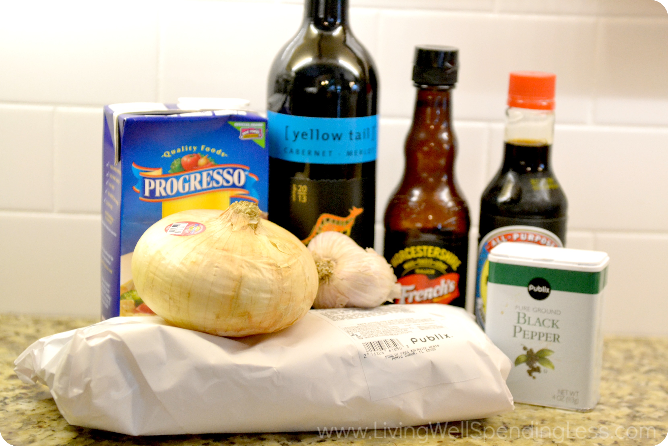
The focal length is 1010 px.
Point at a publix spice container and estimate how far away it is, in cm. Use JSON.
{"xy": [549, 321], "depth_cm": 62.3}
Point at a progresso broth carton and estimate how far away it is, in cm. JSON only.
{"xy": [172, 176], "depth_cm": 64.1}
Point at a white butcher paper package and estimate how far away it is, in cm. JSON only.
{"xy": [274, 374], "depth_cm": 57.5}
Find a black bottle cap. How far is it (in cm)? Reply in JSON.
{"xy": [435, 65], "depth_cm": 68.5}
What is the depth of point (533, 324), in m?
0.63
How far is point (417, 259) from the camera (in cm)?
70.2
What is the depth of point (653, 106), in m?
0.80
